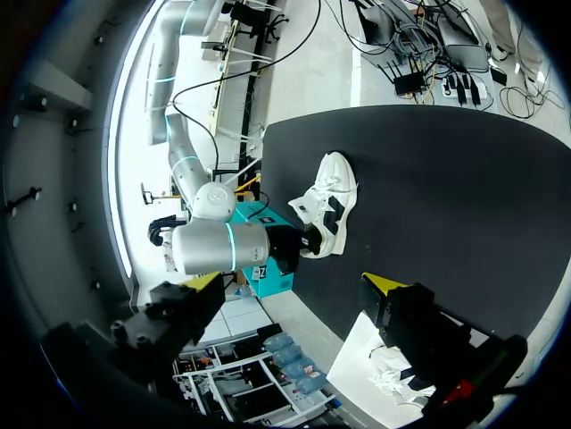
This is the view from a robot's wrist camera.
Input: Estimate how far from the lens the spot at pixel 156,164 is. Roughly is fine. Tell me briefly.
Output: Maybe 2.5 metres.
Input: Depth reading at the distant white sneaker near 330,206? Roughly is fine. Tell me briefly.
Output: Depth: 0.5 metres.
Input: What's the distance to the spot at pixel 245,152 from the camera position? Roughly is fine. Tell me briefly.
Output: Depth: 3.4 metres.
